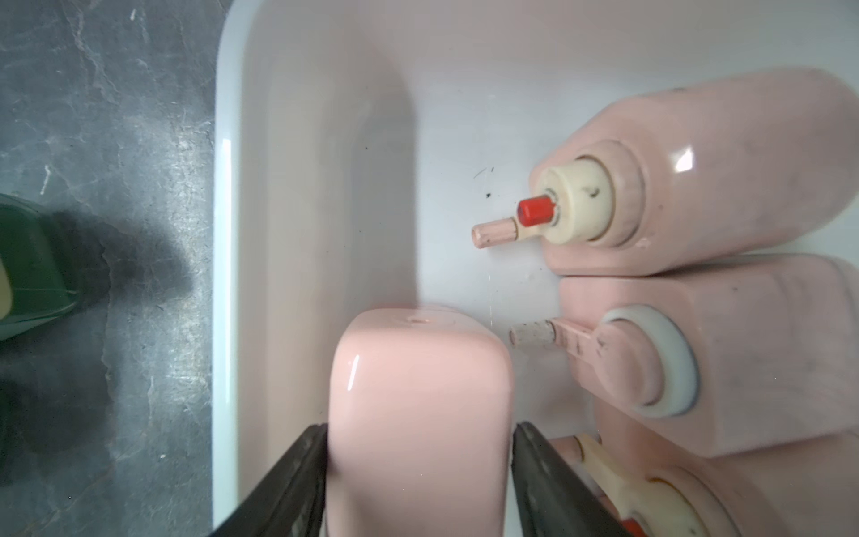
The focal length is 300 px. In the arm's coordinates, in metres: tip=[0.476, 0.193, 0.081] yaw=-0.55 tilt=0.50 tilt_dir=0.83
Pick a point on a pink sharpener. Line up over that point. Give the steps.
Pink sharpener: pixel (418, 372)
Spot straight below the gripper: (422, 438)
Gap right in the image: about -0.003 m
Gap up in the image: about 0.024 m
Image right, in the arm's axes = (cos(yaw), sin(yaw)) = (cos(-0.55), sin(-0.55)) = (0.853, -0.523)
Image up, in the arm's axes = (-sin(yaw), cos(yaw)) = (0.523, 0.853)
Move = gap right * image right + gap up * image up = -0.003 * (0.853, -0.523) + 0.024 * (0.523, 0.853) = (0.010, 0.022) m
Target = tip + move = (0.476, 0.193) + (0.010, 0.022) = (0.486, 0.215) m
Length of the move = sqrt(0.010^2 + 0.022^2) = 0.024 m
Lined up to begin with (within 0.02 m)? 0.024 >= 0.02, so no
